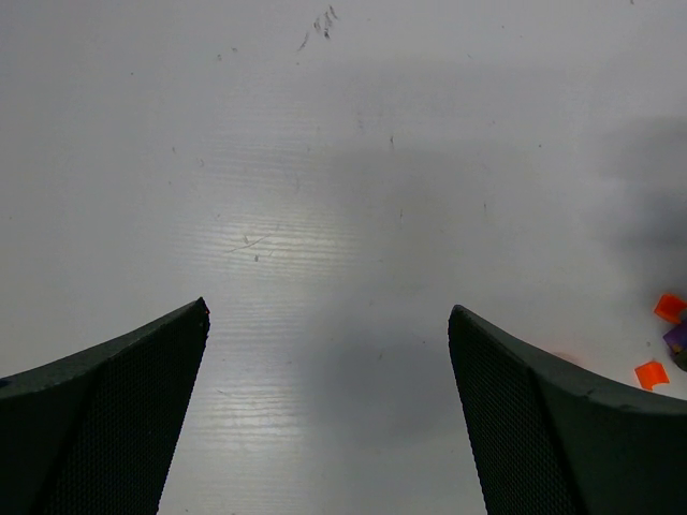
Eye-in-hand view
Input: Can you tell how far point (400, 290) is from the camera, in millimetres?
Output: Point (400, 290) sits about 311 millimetres away.
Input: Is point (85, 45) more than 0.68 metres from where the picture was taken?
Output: No.
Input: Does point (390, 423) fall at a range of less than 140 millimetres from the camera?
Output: No.
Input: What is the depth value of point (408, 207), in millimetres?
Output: Somewhere near 314 millimetres.
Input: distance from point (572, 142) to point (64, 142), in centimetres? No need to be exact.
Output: roughly 38 centimetres
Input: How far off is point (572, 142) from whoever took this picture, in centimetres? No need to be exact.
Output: That's 32 centimetres.
